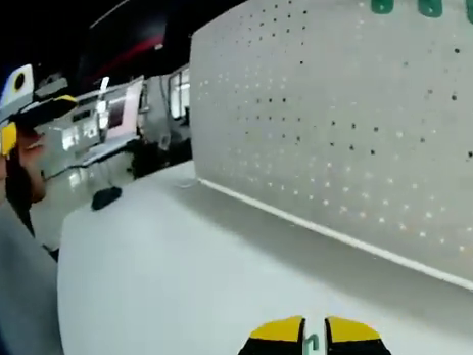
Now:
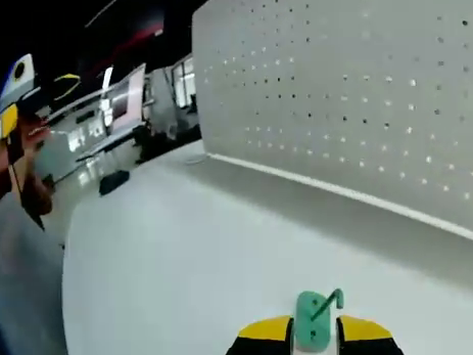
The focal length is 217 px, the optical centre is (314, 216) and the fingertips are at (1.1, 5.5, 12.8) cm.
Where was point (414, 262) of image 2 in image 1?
[388, 303]
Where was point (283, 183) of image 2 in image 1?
[270, 219]
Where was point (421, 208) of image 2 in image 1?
[401, 251]
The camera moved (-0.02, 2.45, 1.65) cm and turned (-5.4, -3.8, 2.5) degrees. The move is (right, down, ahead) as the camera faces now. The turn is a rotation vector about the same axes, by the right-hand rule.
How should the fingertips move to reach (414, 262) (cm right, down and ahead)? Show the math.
In image 1: (388, 303)
Lens distortion: too large to triangulate
Depth ≈ 18.4 cm
Right of the camera ≈ 9.3 cm
Down from the camera ≈ 4.3 cm
From the fingertips = (right, down, depth) - fingertips = (9.3, 4.3, 18.4) - (1.1, 5.5, 12.8) = (8.2, -1.2, 5.6) cm
Between the fingers? no
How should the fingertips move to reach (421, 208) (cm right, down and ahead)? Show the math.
In image 1: (401, 251)
Lens distortion: too large to triangulate
Depth ≈ 23.0 cm
Right of the camera ≈ 12.4 cm
Down from the camera ≈ -0.9 cm
From the fingertips = (right, down, depth) - fingertips = (12.4, -0.9, 23.0) - (1.1, 5.5, 12.8) = (11.3, -6.4, 10.2) cm
Between the fingers? no
